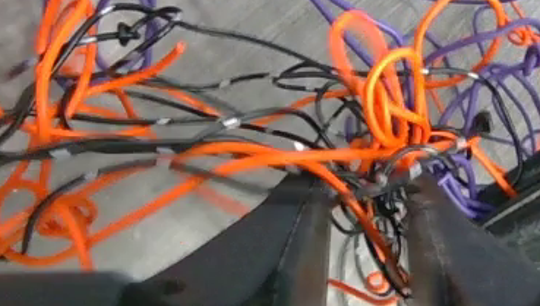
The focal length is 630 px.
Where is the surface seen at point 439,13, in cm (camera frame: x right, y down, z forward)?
(7.2, -5.9, 25.9)

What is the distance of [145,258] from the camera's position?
0.633 ft

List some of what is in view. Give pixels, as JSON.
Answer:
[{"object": "cables", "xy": [242, 122]}]

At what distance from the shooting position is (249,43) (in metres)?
0.209

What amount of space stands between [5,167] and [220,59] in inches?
2.66

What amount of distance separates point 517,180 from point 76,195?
11.6cm

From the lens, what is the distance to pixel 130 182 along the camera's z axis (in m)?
0.190

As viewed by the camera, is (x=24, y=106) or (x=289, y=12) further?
(x=289, y=12)

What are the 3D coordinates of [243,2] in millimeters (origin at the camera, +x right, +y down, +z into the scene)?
(-8, -49, 207)

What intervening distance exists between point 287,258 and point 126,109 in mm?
102

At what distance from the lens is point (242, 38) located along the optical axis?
20.7 cm

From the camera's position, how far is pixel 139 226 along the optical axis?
0.192 m

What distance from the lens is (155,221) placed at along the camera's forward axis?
0.194 metres

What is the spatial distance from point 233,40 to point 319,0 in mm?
39

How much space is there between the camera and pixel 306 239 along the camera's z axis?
100 mm

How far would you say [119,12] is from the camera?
0.184 metres
